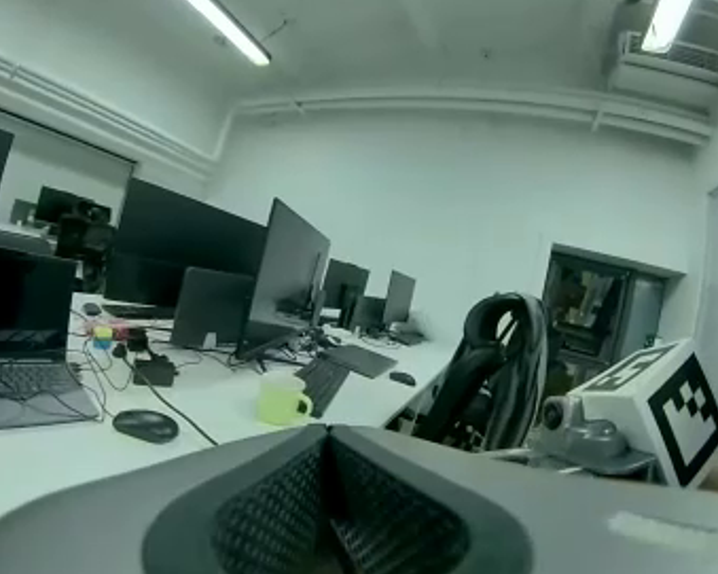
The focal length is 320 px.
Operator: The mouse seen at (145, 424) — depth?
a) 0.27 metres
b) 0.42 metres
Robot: b
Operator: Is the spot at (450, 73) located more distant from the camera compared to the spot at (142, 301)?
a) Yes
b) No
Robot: a
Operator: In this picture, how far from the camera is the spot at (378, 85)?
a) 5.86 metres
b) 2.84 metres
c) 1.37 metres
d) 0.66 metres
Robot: b
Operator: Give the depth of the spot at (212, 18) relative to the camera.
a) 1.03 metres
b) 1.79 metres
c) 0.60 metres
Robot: b
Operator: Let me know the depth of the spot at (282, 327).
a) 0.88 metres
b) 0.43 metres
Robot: a
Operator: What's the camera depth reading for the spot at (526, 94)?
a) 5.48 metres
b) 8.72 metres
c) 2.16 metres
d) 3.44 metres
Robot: c
